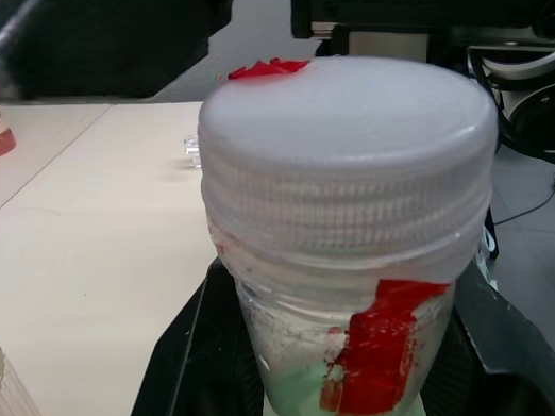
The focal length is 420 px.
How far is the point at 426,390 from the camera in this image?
0.223 ft

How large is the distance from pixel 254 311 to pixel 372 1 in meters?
0.07

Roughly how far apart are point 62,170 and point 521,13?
47.4 cm

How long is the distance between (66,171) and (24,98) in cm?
43.6

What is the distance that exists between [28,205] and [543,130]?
0.44 metres

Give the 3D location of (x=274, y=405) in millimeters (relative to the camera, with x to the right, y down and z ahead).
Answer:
(0, 32, 68)

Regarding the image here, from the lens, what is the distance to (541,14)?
8.4 cm

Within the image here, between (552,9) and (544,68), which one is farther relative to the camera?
(544,68)

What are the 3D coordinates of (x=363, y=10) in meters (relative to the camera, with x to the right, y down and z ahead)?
(0.020, -0.046, 0.096)

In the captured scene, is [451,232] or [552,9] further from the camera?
[552,9]

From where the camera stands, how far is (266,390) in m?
0.07

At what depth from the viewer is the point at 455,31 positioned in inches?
3.61

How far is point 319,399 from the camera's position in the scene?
0.204ft

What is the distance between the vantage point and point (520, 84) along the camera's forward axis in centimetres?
24.2

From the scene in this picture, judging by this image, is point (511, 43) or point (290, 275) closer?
point (290, 275)

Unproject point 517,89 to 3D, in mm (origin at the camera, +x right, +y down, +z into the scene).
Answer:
(145, -72, 245)

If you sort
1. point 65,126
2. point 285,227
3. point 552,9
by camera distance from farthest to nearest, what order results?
point 65,126, point 552,9, point 285,227

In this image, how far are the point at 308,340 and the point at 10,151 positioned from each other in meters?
0.56

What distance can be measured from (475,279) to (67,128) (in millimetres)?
596

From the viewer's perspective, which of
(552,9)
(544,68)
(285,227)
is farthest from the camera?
(544,68)

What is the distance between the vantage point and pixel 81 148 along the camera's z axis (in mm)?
508

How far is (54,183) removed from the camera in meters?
0.44

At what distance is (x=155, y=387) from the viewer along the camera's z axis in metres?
0.06
